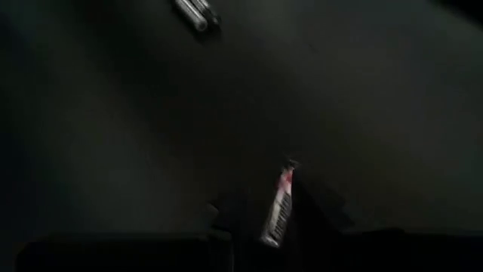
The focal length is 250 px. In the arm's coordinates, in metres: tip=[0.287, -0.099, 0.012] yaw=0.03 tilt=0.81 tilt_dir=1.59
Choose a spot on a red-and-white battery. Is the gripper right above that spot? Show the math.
Red-and-white battery: at (278, 208)
Spot straight below the gripper: (263, 191)
Offset right in the picture: about 0.008 m
Offset up in the picture: about -0.008 m
Picture right, in the arm's axes = (cos(yaw), sin(yaw)) = (cos(0.03), sin(0.03)) = (1.000, 0.030)
Picture up, in the arm's axes = (-sin(yaw), cos(yaw)) = (-0.030, 1.000)
Move = offset right * picture right + offset up * picture up = 0.008 * (1.000, 0.030) + (-0.008) * (-0.030, 1.000) = (0.008, -0.008) m
Goal = tip + move = (0.287, -0.099) + (0.008, -0.008) = (0.295, -0.107) m
Distance to move = sqrt(0.008^2 + (-0.008)^2) = 0.011 m
Lined up (within 0.02 m)? 0.011 < 0.02, so yes
